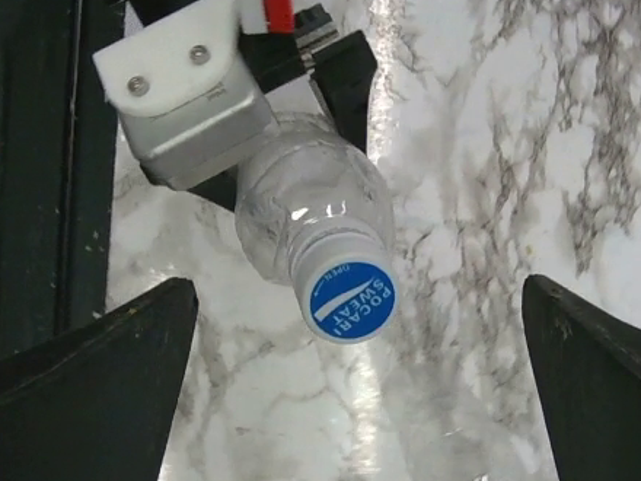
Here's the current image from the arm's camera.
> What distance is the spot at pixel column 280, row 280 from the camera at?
Roughly 20.8 cm.
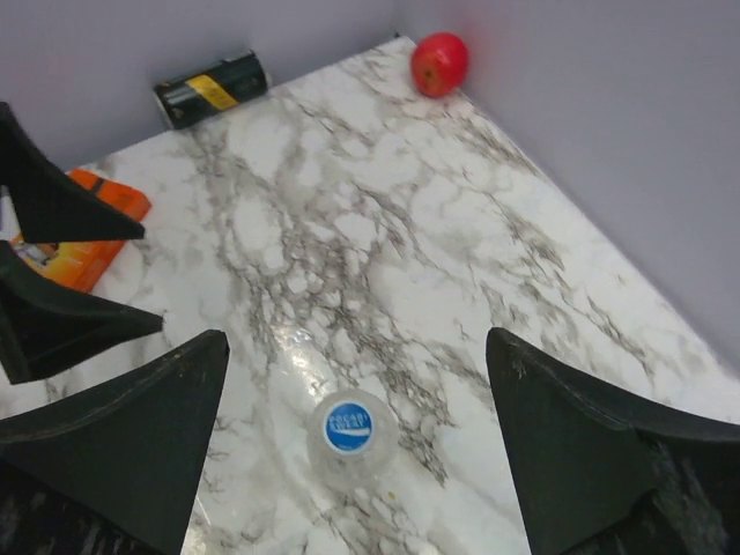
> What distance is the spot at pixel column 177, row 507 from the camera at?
Roughly 11.2 cm.
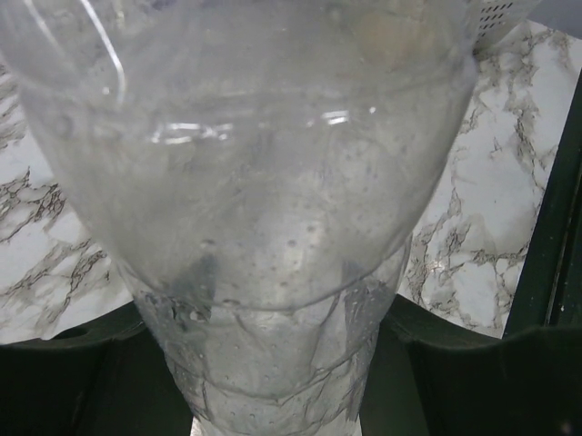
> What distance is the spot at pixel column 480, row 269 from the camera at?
Roughly 30.9 cm.
